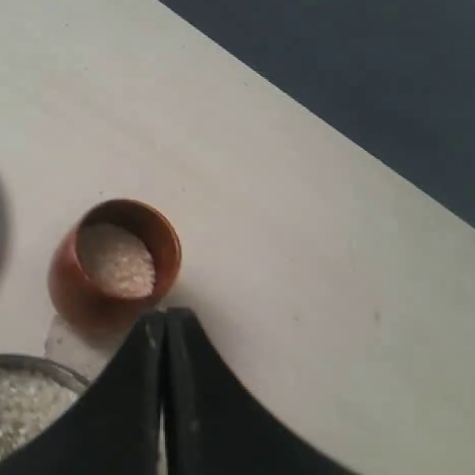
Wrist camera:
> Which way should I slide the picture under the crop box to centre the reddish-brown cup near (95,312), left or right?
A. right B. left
A
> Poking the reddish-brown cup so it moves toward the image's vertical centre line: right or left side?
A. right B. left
B
